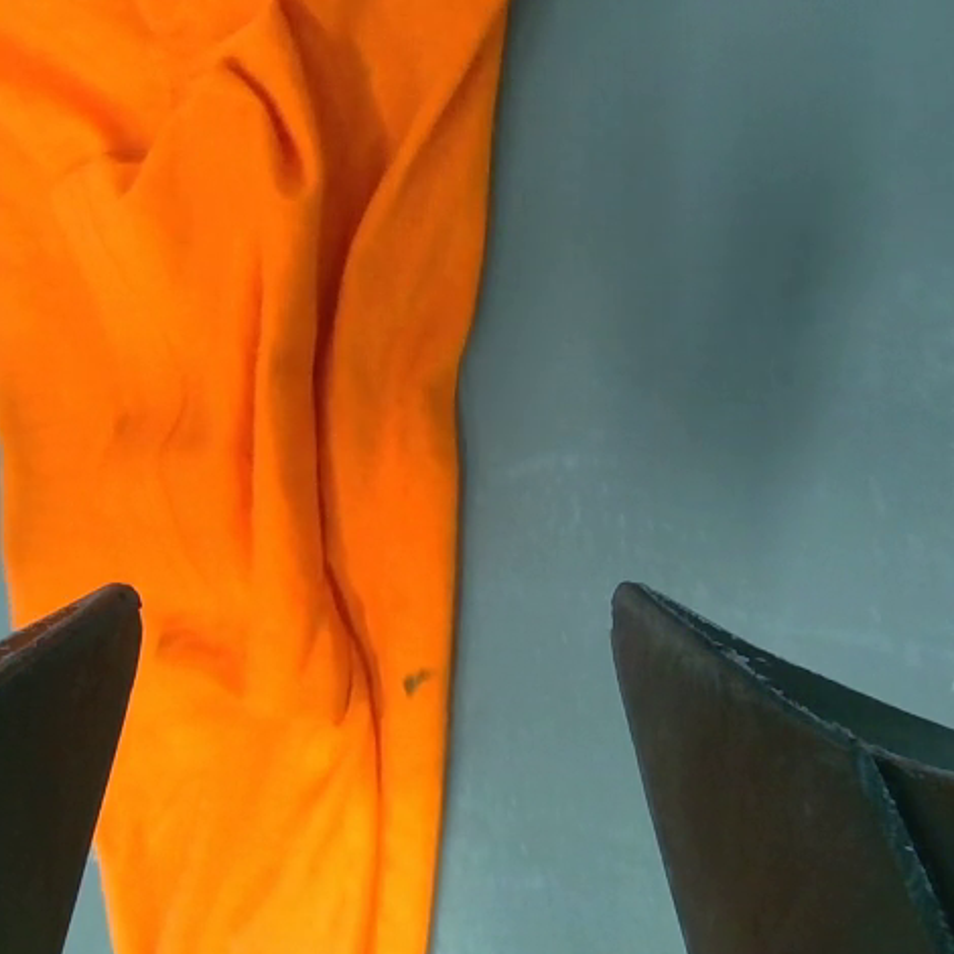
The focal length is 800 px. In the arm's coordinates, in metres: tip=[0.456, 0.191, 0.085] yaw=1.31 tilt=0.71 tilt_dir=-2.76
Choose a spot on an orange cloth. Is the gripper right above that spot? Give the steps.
Orange cloth: at (212, 206)
Spot straight below the gripper: (492, 499)
Gap right in the picture ≈ -0.058 m
Gap up in the picture ≈ 0.070 m
Picture right, in the arm's axes = (cos(yaw), sin(yaw)) = (cos(1.31), sin(1.31)) = (0.258, 0.966)
Picture up, in the arm's axes = (-sin(yaw), cos(yaw)) = (-0.966, 0.258)
Move = gap right · picture right + gap up · picture up = -0.058 · (0.258, 0.966) + 0.070 · (-0.966, 0.258) = (-0.083, -0.038) m
Goal = tip + move = (0.456, 0.191) + (-0.083, -0.038) = (0.373, 0.153) m
Distance to move = √((-0.083)² + (-0.038)²) = 0.091 m
Lined up (within 0.02 m)? 0.091 ≥ 0.02, so no
